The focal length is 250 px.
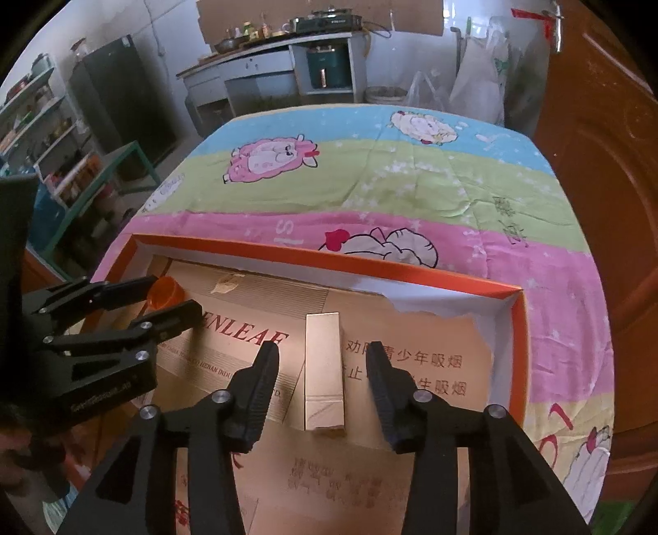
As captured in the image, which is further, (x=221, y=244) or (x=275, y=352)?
(x=221, y=244)

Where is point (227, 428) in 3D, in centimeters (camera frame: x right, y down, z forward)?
(-2.9, 4.4, 6.3)

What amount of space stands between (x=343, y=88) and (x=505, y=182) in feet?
4.570

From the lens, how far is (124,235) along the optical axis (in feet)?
0.793

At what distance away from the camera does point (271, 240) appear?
0.192 meters

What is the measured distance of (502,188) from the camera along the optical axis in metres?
0.195

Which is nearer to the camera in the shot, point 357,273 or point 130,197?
point 357,273

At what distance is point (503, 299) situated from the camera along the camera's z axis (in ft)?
0.371

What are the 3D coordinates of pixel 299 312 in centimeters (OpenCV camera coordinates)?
(-1.5, 1.8, 15.2)

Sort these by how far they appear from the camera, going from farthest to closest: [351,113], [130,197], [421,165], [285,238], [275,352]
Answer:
[130,197]
[351,113]
[421,165]
[285,238]
[275,352]

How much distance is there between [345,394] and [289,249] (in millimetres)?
84

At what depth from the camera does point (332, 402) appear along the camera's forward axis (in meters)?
0.105

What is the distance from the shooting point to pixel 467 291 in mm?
120

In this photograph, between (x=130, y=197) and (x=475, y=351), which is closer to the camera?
(x=475, y=351)

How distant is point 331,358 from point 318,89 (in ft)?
5.244

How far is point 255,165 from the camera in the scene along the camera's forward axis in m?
0.263

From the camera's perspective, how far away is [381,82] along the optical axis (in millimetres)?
1292

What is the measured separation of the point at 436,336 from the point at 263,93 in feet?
6.516

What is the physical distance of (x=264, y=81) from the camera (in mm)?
1353

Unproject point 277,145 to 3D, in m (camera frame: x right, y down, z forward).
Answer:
(-0.059, -0.172, 0.283)

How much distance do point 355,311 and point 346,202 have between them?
9.9 centimetres

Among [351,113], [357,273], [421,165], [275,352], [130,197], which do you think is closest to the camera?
[275,352]

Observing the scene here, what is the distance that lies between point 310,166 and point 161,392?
0.784ft
